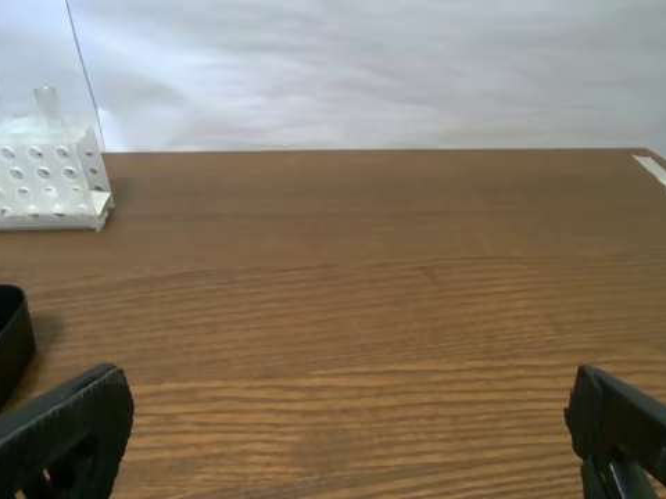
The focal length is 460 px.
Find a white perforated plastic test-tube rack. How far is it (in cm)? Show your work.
Position in the image: (3, 172)
Endpoints: (8, 118), (9, 228)
Size in the image = √((9 − 8)² + (228 − 118)²) = 110 px
Real size ≈ 9.9 cm
Depth = focal length × real size ÷ size in the image = 460 × 9.9 ÷ 110 = 41.4 cm
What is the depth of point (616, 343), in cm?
34.7
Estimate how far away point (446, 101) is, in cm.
61.1
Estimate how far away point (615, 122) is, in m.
0.669
